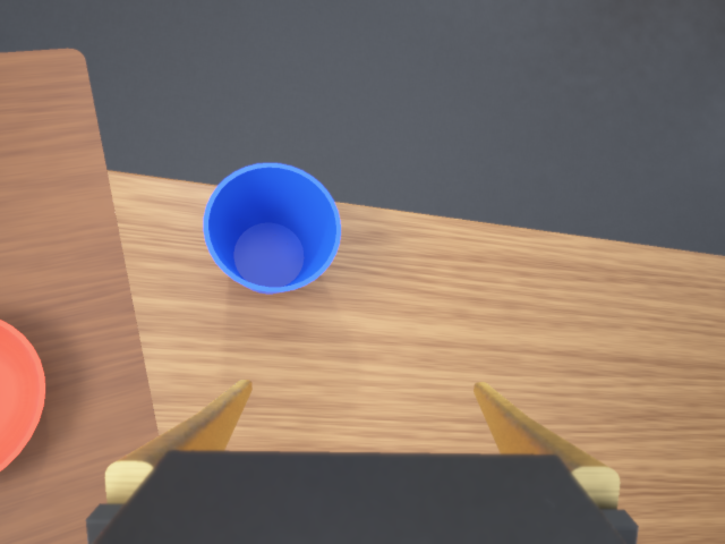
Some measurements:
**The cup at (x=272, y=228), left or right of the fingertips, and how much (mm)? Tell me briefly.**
72 millimeters left to line up with the cup at (x=272, y=228).

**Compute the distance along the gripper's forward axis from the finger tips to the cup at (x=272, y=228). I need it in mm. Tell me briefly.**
About 187 millimeters.

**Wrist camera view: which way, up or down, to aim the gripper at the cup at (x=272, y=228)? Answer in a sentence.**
Shift up, then it points at the cup at (x=272, y=228).

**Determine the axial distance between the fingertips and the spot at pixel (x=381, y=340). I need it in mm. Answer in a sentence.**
The spot at pixel (x=381, y=340) is 179 millimeters ahead.

